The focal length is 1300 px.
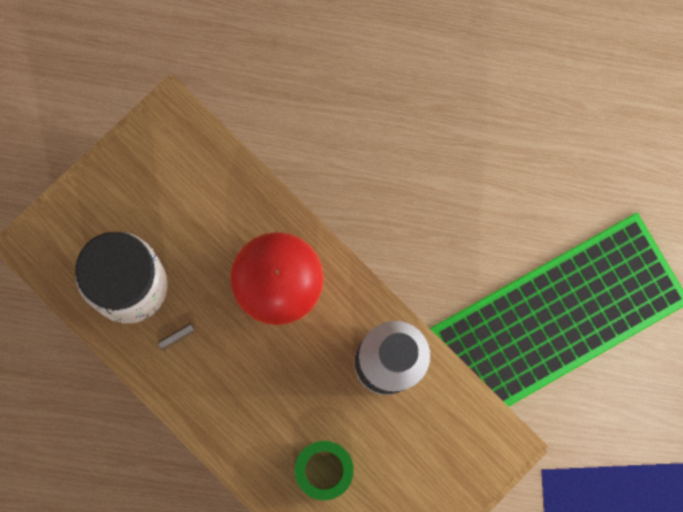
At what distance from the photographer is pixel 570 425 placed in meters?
1.592

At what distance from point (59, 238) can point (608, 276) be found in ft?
2.446

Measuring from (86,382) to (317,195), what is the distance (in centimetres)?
36.2

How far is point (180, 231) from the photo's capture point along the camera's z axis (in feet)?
3.714

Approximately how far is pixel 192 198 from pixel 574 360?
63.9 centimetres

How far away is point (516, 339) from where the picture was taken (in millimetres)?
1590

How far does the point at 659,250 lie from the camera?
1.615 metres

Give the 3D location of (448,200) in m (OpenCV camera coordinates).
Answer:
(0.133, -0.069, 1.625)

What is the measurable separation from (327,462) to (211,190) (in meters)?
0.257

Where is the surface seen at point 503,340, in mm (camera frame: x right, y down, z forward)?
(197, 103, 1586)

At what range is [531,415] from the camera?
159.1 centimetres

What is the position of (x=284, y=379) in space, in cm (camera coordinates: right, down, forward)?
(-4.9, 10.6, 111.8)

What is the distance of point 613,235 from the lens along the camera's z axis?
161.1 cm

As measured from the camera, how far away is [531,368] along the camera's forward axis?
158.6cm

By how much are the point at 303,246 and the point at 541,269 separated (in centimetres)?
59.6

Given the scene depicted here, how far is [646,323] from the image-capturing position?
1.600 meters

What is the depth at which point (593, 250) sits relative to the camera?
5.274ft
